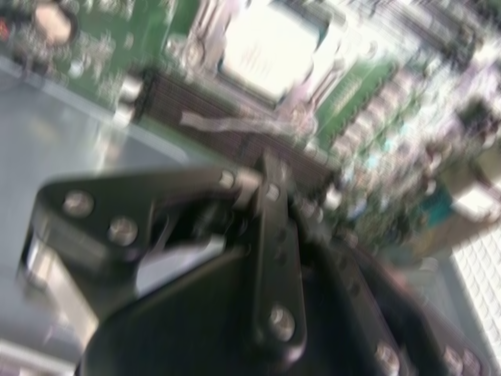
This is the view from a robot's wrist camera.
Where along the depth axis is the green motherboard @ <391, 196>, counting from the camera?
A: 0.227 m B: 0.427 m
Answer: A
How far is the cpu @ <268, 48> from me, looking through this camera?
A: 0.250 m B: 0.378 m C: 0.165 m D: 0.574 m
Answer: C
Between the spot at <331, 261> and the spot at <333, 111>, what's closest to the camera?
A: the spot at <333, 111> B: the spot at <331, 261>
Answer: B
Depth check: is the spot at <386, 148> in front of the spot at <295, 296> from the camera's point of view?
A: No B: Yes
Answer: A
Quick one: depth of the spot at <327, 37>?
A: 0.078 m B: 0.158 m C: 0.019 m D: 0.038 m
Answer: B
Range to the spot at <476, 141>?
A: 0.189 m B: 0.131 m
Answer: A
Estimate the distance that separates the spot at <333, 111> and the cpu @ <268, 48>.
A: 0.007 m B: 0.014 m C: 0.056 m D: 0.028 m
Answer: C
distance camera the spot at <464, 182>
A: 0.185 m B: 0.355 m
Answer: A
